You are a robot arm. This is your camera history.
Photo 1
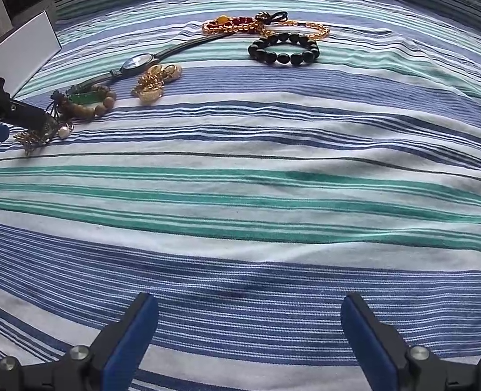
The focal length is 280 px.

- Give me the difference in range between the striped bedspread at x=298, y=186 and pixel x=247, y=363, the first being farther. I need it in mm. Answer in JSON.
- {"estimate_mm": 55}
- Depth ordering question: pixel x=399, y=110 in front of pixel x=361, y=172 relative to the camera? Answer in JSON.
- {"estimate": false}
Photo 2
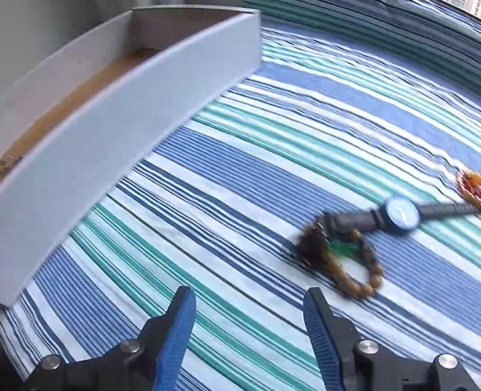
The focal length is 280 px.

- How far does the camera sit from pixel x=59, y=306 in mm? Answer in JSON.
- {"estimate_mm": 206}
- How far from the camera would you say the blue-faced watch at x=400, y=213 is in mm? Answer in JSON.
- {"estimate_mm": 227}
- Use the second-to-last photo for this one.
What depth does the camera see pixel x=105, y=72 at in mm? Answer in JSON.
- {"estimate_mm": 300}
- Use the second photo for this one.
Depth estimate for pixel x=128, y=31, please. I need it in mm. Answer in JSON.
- {"estimate_mm": 469}
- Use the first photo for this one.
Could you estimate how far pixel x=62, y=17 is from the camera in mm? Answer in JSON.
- {"estimate_mm": 561}
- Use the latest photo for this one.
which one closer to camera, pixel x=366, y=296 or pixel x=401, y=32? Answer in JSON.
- {"estimate": "pixel x=366, y=296"}
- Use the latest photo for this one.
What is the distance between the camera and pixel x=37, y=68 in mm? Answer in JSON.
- {"estimate_mm": 356}
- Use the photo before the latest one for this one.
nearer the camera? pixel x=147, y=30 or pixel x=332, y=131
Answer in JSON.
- {"estimate": "pixel x=332, y=131"}
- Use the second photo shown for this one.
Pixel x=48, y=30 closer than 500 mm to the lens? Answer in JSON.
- {"estimate": false}
